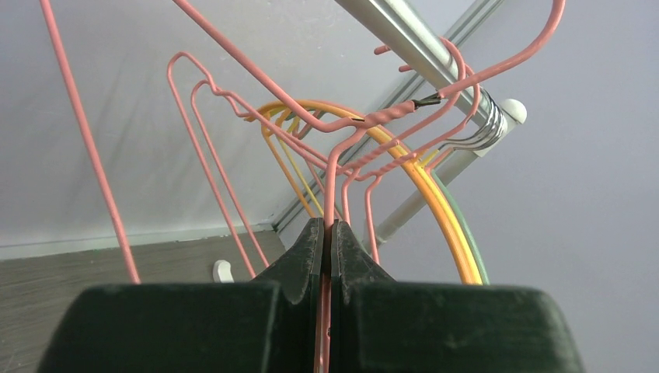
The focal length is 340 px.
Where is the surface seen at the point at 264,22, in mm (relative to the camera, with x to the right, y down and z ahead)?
(-86, -221, 446)

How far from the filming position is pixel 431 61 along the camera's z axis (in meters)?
0.197

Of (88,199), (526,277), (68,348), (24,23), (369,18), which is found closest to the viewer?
(68,348)

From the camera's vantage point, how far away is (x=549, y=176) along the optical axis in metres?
0.611

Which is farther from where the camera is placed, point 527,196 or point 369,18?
point 527,196

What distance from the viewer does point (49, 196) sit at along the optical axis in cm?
45.4

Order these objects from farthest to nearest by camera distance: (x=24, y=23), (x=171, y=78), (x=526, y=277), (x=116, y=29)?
(x=526, y=277)
(x=171, y=78)
(x=116, y=29)
(x=24, y=23)

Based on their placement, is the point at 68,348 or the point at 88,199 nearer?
the point at 68,348

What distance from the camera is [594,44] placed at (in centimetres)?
58.2

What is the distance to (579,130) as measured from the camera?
59.0cm

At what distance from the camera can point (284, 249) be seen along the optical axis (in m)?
0.879

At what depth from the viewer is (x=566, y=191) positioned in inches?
23.42

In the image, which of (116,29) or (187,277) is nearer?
(116,29)

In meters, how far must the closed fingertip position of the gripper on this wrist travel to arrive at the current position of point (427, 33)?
0.118

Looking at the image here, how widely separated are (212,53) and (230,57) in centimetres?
2.7

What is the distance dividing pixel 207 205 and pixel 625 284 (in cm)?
76.1

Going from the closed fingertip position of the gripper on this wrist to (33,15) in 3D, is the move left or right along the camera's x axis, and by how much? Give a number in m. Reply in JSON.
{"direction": "left", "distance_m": 0.269}

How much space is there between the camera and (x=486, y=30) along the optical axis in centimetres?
67.7

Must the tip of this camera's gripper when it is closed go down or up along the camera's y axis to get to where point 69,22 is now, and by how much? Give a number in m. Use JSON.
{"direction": "up", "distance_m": 0.180}

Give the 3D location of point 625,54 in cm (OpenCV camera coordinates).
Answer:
(49.9, -22.7, 56.0)

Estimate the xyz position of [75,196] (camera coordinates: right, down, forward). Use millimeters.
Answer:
(-367, 12, 481)

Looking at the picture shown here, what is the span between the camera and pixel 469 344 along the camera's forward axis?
0.100 feet

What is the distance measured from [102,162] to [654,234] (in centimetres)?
84.7

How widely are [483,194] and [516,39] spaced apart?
0.309 m

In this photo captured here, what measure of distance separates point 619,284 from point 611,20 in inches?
17.62

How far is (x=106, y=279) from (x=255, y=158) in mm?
323

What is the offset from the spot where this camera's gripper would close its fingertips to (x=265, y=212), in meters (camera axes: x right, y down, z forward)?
(-0.162, 0.043, 0.718)
